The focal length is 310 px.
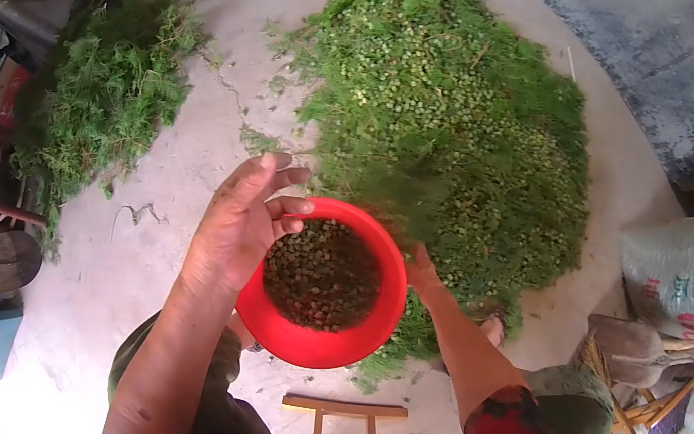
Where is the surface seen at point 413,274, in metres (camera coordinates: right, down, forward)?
(0.117, 0.103, 0.537)

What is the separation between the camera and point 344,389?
2.282ft

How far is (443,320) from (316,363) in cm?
20.8

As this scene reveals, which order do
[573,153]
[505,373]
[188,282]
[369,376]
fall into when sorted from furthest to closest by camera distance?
[573,153], [369,376], [505,373], [188,282]

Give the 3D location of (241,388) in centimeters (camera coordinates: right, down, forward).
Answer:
(-28.4, 43.5, 68.3)

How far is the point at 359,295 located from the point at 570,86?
89.5cm

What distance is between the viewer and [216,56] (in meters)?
0.779

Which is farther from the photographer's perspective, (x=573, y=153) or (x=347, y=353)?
(x=573, y=153)

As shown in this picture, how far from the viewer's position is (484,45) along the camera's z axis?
71.0 cm

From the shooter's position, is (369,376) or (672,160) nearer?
(369,376)

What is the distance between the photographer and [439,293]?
1.613 ft

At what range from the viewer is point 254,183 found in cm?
25.1

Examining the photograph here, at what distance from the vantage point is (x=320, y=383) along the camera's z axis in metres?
0.698

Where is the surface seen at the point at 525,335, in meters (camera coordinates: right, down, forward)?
(0.498, 0.342, 0.734)

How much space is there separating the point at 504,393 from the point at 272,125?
0.744 meters

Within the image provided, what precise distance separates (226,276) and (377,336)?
0.310 m

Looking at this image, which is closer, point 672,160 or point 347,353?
point 347,353

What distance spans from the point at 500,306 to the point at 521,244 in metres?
0.171

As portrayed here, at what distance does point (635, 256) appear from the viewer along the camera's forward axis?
0.697 m

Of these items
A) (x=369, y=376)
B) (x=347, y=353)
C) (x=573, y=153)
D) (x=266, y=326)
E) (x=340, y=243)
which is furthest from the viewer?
(x=573, y=153)

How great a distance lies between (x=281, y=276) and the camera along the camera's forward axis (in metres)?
0.572

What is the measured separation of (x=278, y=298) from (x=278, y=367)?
0.249m

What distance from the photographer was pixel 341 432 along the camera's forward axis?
2.119 ft
